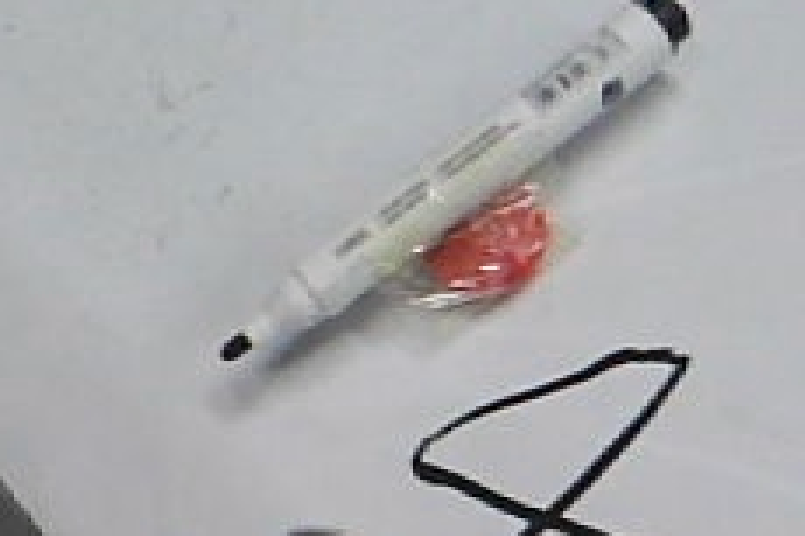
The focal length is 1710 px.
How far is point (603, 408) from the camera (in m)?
0.370
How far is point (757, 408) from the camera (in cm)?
35.5
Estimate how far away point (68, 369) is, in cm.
43.1
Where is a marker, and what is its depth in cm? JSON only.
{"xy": [638, 43], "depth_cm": 40.6}
